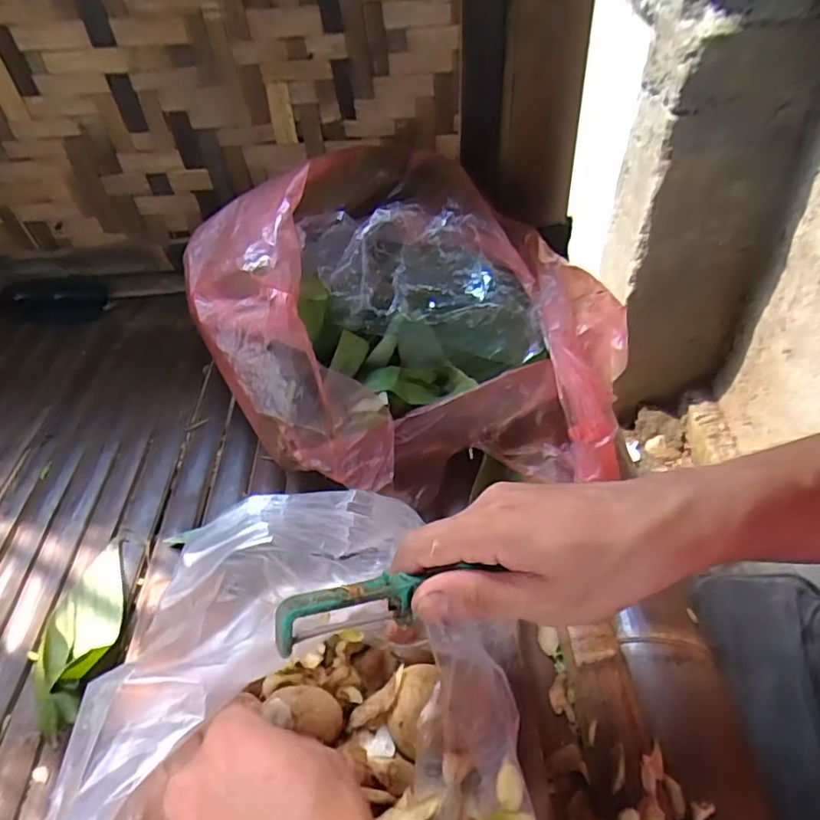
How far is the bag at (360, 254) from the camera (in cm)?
45.6
